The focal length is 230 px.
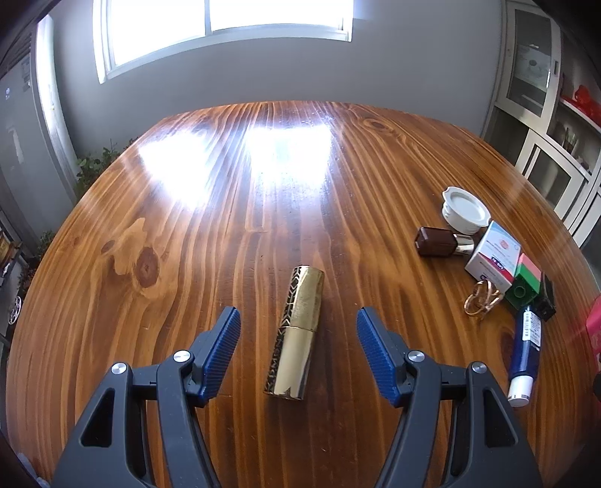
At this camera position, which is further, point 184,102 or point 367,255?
point 184,102

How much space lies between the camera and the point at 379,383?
7.7cm

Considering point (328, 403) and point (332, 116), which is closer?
point (328, 403)

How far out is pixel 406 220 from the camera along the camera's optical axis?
0.692ft

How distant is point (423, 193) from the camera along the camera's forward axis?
9.69 inches

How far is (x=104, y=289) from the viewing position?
0.152 meters

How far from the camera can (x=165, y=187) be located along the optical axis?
250 mm

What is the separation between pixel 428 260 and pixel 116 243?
30.5 cm

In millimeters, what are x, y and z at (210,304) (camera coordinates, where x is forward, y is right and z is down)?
(151, -60, 38)

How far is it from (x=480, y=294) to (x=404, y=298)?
67 mm

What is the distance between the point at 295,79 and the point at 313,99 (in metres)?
0.135

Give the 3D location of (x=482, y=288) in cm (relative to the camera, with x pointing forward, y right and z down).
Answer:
(13.3, 14.4, 2.9)

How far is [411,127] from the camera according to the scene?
17.02 inches

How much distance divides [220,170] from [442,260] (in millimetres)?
268

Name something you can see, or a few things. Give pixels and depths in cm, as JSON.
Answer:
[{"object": "glossy wooden worktop", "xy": [188, 232], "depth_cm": 19.6}]

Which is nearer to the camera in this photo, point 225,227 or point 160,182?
point 225,227

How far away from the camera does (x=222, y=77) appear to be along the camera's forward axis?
2.731 ft

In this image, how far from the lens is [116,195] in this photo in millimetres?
247
